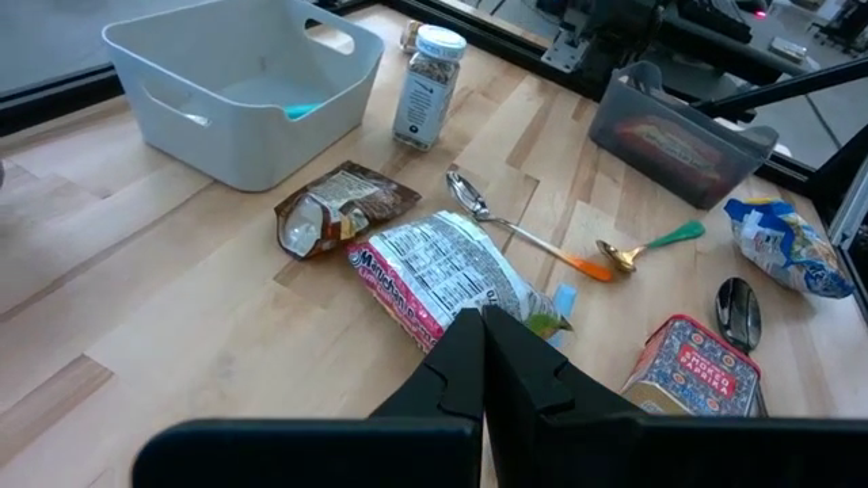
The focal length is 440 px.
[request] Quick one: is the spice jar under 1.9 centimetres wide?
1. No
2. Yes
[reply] 1
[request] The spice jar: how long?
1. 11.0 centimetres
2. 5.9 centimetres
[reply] 1
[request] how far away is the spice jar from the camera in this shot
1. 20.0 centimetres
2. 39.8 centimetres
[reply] 2
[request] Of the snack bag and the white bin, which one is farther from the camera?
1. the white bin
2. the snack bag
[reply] 1
